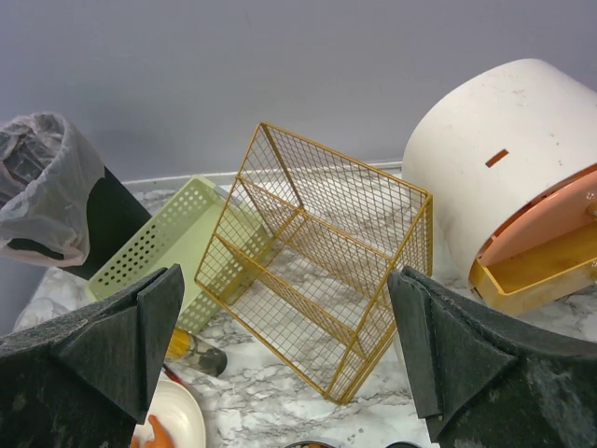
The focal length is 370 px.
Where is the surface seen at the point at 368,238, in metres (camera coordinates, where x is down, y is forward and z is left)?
(0.020, 0.629, -0.116)

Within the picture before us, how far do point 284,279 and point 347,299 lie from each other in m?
0.117

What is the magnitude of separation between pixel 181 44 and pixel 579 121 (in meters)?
0.520

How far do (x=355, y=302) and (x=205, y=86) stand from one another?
17.08 inches

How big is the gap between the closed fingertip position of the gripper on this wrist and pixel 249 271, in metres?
0.492

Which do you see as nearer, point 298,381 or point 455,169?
point 455,169

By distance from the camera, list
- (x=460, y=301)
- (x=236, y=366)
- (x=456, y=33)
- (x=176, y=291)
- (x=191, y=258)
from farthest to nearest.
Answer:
(x=191, y=258), (x=236, y=366), (x=456, y=33), (x=176, y=291), (x=460, y=301)

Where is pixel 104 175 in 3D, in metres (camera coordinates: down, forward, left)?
(-0.091, 0.652, 0.353)

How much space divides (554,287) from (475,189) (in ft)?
0.434

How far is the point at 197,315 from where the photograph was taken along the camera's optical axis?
23.56 inches

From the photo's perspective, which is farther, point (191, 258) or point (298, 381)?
point (191, 258)

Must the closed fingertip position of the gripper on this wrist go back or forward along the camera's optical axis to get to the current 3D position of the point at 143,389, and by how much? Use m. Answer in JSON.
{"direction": "back", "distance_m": 0.036}

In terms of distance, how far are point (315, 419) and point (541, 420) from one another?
1.636ft

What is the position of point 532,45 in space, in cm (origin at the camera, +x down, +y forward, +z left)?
(-23.8, 47.3, -30.3)

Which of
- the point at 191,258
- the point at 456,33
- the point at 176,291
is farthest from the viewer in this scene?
the point at 191,258

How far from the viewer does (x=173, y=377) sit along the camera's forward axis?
59.4 cm

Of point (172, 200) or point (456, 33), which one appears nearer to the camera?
point (456, 33)

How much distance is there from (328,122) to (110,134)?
0.467 meters

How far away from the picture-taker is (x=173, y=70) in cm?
59.2

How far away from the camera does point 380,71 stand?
1.764ft

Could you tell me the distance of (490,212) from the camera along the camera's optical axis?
1.146ft

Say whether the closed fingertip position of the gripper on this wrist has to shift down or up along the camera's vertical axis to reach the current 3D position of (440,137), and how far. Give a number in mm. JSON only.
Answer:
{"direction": "up", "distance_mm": 119}

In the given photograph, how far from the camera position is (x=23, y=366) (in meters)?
0.063

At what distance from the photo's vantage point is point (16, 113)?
74.4 cm

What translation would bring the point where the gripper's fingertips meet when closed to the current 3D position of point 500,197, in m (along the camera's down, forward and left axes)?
(-0.047, 0.194, -0.194)

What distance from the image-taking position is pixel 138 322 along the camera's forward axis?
10.9 centimetres

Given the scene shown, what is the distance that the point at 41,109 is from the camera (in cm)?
72.7
